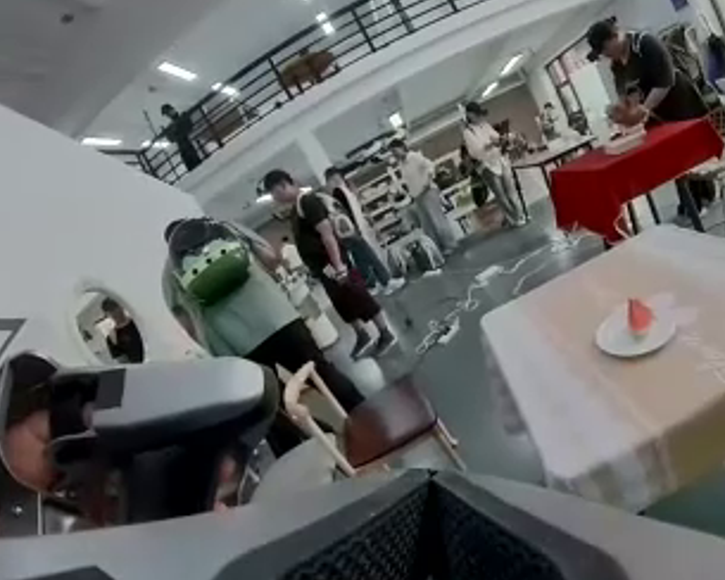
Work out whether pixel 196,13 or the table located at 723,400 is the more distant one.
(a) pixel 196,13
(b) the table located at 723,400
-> (a) pixel 196,13
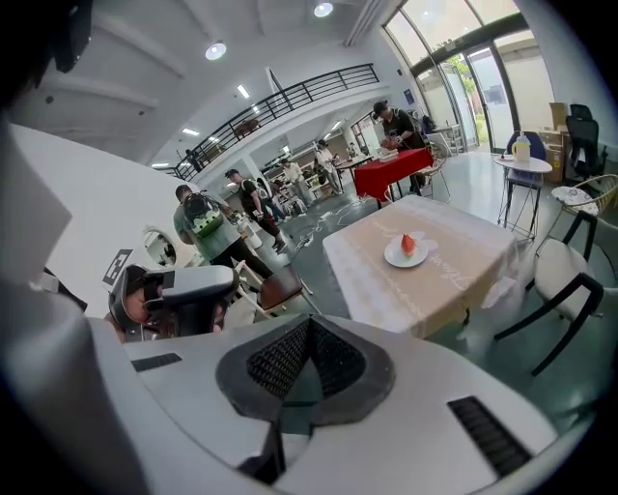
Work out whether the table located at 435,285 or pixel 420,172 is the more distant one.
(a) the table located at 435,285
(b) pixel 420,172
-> (b) pixel 420,172
